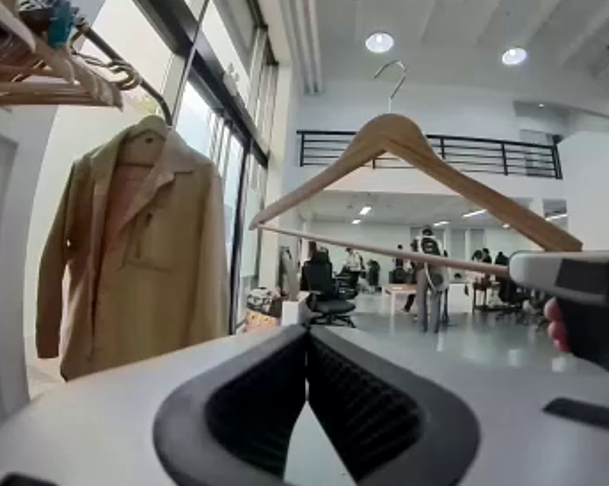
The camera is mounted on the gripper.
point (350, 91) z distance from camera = 4.83 m.
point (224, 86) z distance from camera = 2.14 m.
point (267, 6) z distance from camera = 2.93 m.
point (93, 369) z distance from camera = 0.52 m.
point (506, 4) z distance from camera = 2.68 m.
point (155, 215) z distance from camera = 0.61 m.
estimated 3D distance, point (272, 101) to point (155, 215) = 4.14 m.
